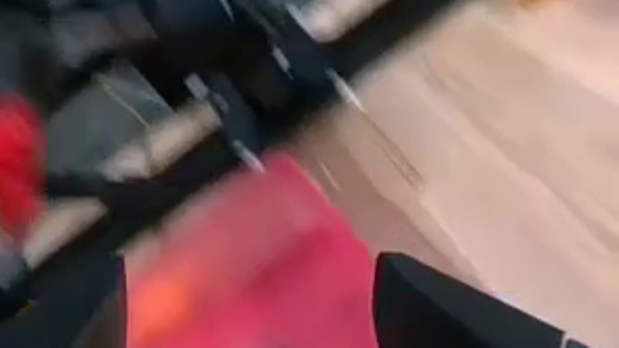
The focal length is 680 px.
Measured in 3D, the distance from point (x=76, y=296) to point (x=609, y=211) is 15.3 inches.
The nearer to the camera, of point (x=535, y=243) and point (x=76, y=296), is point (x=76, y=296).
The range from the camera to point (x=55, y=197) is 24.4 inches.
Between point (x=609, y=211) and point (x=180, y=184), the one that comes first in depth is point (x=609, y=211).
Seen from the camera, point (x=451, y=13) lies at a depth of 25.4 inches.
